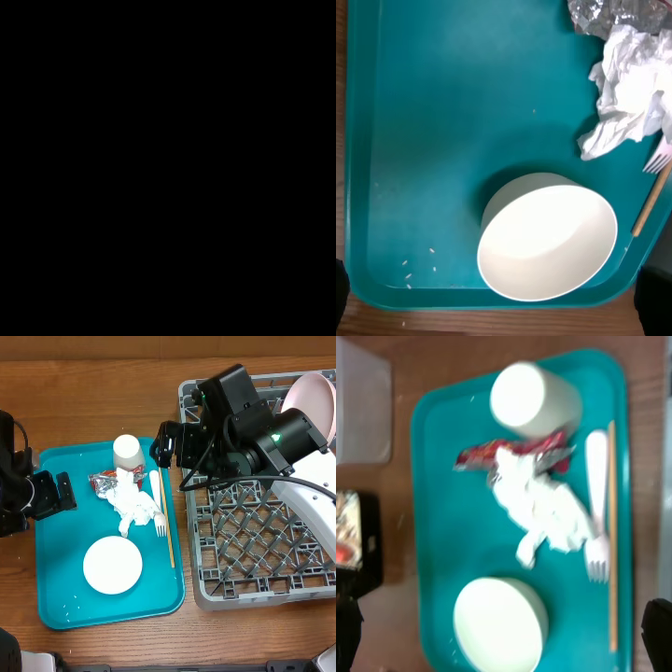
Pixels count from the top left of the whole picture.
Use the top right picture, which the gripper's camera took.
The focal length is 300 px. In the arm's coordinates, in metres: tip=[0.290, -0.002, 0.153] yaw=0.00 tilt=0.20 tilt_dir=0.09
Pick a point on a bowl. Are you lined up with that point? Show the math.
Bowl: pixel (548, 237)
Going straight down, the gripper lands at: (452, 126)
Offset right in the image ≈ 0.089 m
Offset up in the image ≈ -0.118 m
Image right, in the arm's axes = (cos(yaw), sin(yaw)) = (cos(0.00), sin(0.00)) = (1.000, 0.000)
Image up, in the arm's axes = (-sin(yaw), cos(yaw)) = (0.000, 1.000)
Move = offset right × image right + offset up × image up = 0.089 × (1.000, 0.000) + (-0.118) × (0.000, 1.000) = (0.089, -0.118) m
Goal = tip + move = (0.290, -0.002) + (0.089, -0.118) = (0.379, -0.120) m
Distance to move = √(0.089² + (-0.118)²) = 0.148 m
Lined up (within 0.02 m)? 0.148 ≥ 0.02, so no
